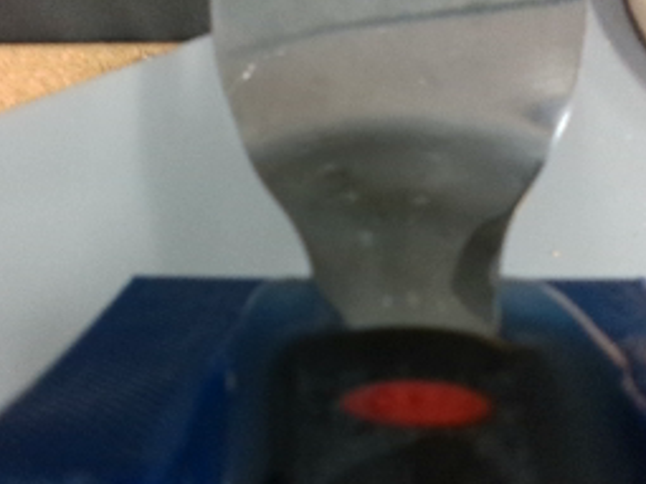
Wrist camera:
How far from the spot at (64, 153) is the spot at (624, 138) (cm)? No need to be exact. Leave out the unit.
12
Not the pixel distance, the real one: how far is the spot at (596, 226) from the spot at (153, 214) (cm)? No need to be exact. Leave out the unit.
9
depth from camera for the spot at (153, 214)
(Unit: cm) No need to be exact. Leave out the unit.
16
The spot at (198, 138) is how far from the camera (cm)? No need to be exact. Leave out the unit.
16
distance camera the spot at (39, 280)
(Unit: cm) No need to be exact. Leave out the unit.
16
what depth is the spot at (596, 226) at
(Unit: cm) No need to be exact. Leave out the unit.
16
Could you estimate how far the spot at (64, 153) is from the camera (cm)? No need to be exact. Leave out the unit.
16
